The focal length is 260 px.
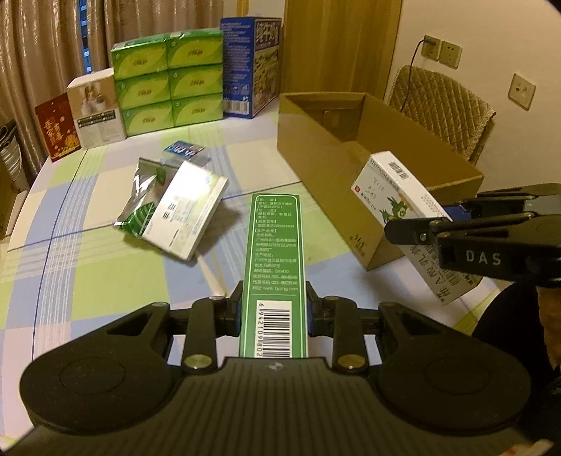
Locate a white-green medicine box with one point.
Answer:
(189, 214)

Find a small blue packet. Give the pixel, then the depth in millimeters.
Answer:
[184, 149], 469 millimeters

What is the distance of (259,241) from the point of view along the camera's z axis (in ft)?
0.42

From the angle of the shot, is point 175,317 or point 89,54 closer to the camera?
point 175,317

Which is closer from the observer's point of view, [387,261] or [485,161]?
[387,261]

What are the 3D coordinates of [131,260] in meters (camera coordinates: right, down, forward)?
(-0.200, 0.051, 0.322)

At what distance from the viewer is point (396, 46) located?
791 mm

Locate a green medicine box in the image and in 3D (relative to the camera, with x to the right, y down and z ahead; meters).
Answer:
(275,259), at (0.000, 0.017, 0.123)

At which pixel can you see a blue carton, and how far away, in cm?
(251, 63), 53.9 cm

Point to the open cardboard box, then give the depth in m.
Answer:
(327,169), 0.362 m

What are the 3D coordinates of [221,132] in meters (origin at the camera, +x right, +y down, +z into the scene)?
(-0.129, -0.217, 0.588)

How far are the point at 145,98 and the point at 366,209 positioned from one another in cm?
54.6

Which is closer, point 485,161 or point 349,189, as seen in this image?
point 349,189

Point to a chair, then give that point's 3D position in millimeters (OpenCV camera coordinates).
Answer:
[441,108], at (547, -378, 676)

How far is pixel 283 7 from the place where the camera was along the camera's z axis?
58.7 cm

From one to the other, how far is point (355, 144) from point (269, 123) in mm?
219

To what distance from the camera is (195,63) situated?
501 mm

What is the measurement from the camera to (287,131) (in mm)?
458

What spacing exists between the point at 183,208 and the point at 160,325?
262 millimetres

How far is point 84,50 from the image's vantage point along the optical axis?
867 mm

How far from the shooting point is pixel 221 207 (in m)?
0.41

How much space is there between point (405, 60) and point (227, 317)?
1097 millimetres

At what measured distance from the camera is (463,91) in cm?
58.1
